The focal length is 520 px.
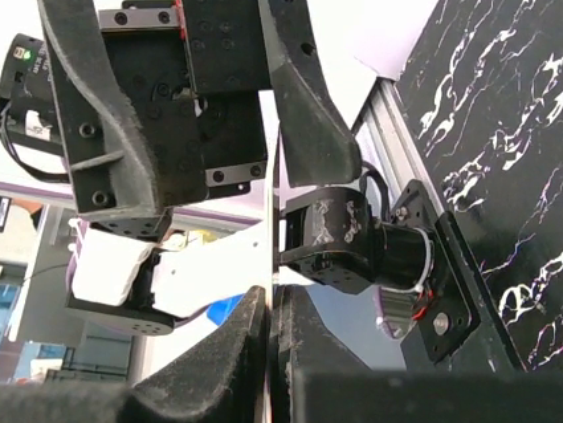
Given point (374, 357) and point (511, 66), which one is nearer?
point (511, 66)

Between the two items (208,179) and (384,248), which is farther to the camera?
(384,248)

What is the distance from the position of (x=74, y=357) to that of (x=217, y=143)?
2389 millimetres

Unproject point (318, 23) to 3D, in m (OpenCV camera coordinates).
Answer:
(0.047, -0.233, 0.656)

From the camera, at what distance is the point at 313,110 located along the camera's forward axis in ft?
0.72

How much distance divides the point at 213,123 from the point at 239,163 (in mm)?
23

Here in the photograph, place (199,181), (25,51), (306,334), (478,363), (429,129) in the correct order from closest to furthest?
(306,334)
(199,181)
(25,51)
(478,363)
(429,129)

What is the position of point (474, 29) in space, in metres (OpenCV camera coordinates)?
(0.196, -0.183, 0.525)

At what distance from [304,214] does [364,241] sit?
6.0 centimetres

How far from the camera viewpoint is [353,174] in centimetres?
19.7

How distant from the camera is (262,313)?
0.385 feet

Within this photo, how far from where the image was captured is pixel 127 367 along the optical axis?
240.4 cm

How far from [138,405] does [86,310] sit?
563 mm

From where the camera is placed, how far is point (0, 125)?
30.6 centimetres

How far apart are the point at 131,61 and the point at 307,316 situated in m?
0.19

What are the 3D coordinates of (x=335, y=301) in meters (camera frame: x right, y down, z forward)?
(0.076, 0.126, 0.719)

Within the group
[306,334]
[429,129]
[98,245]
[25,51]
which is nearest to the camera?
[306,334]

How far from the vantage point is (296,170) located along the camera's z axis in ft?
0.81

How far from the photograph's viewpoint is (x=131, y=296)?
1.825 feet

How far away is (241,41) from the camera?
261 mm

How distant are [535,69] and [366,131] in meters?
0.33

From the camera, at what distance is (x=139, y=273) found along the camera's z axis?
0.56 meters

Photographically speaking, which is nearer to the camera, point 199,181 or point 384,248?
point 199,181
